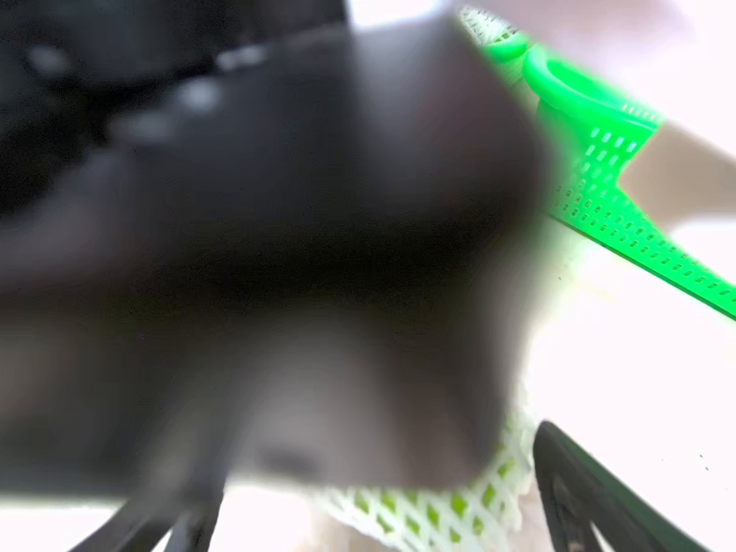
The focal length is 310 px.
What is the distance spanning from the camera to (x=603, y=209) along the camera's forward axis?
0.726 feet

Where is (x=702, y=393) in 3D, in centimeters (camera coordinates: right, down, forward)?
(20.5, 6.7, 18.5)

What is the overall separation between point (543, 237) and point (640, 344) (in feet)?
0.31

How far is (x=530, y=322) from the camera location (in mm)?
205

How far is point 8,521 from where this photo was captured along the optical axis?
136 mm

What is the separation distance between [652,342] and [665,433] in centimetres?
5.7

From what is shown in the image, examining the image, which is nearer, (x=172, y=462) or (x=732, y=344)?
(x=172, y=462)

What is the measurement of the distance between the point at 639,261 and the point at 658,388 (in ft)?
0.31

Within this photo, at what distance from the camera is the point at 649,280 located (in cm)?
23.2

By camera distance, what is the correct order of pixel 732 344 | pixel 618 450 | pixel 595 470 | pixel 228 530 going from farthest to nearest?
1. pixel 732 344
2. pixel 618 450
3. pixel 228 530
4. pixel 595 470

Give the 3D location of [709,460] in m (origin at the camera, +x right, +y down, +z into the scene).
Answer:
(0.185, 0.093, 0.164)

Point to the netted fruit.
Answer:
(432, 516)

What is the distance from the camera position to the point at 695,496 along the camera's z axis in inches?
6.09

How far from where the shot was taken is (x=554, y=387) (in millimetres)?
182

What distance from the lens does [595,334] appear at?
0.20 meters

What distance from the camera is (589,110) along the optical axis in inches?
6.91

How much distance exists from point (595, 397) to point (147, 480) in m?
0.22

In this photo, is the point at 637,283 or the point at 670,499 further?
the point at 637,283
